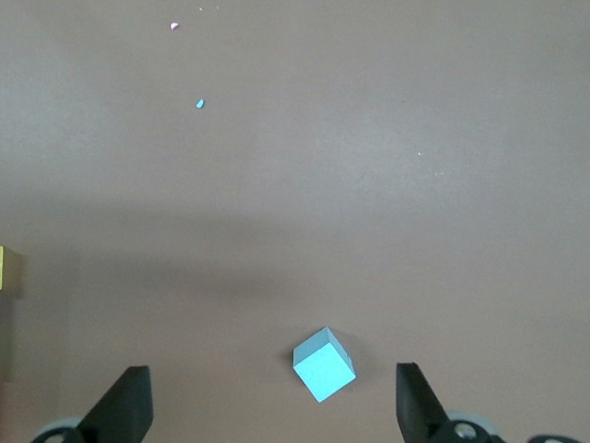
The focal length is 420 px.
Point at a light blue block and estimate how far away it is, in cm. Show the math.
Pixel: (322, 363)
Endpoints: (306, 341), (340, 388)
Apparent span = sqrt((340 - 306)**2 + (388 - 341)**2) = 58 px
Physical span ~ 7.5 cm
Distance = focal length * physical span / apparent span = 420 * 7.5 / 58 = 54.3 cm
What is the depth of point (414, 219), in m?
0.572
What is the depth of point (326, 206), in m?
0.572
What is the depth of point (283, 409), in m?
0.595
